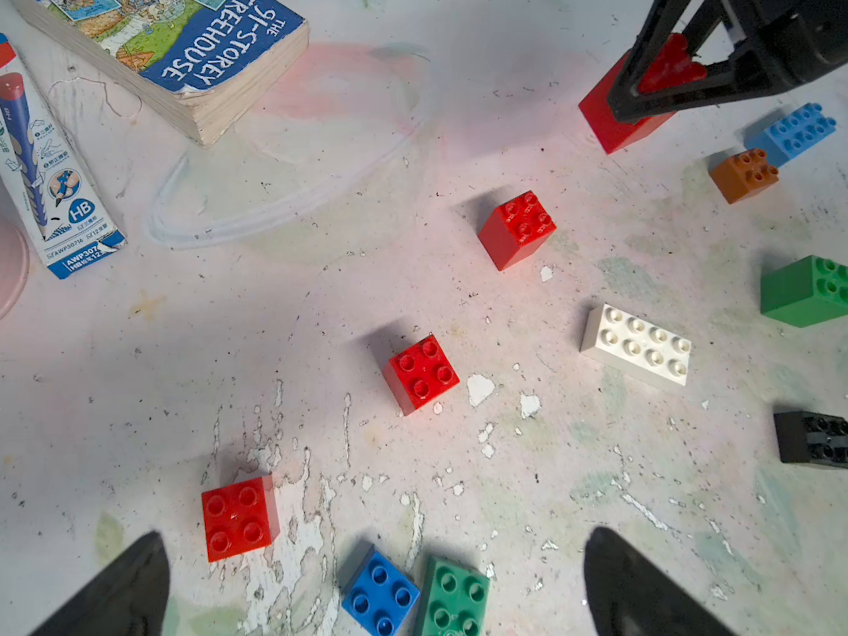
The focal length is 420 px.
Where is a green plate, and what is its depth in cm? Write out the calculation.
Pixel: (454, 604)
Edge pixels: (424, 600), (485, 612)
Size in the image = √((485 - 424)² + (612 - 600)²) = 62 px
True size ≈ 3.4 cm
Distance = focal length · true size / size in the image = 420 · 3.4 / 62 = 23.0 cm
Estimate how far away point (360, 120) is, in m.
0.346
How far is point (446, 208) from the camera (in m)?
0.327
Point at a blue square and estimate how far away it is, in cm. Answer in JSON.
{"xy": [378, 594], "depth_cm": 22.9}
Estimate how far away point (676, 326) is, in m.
0.312
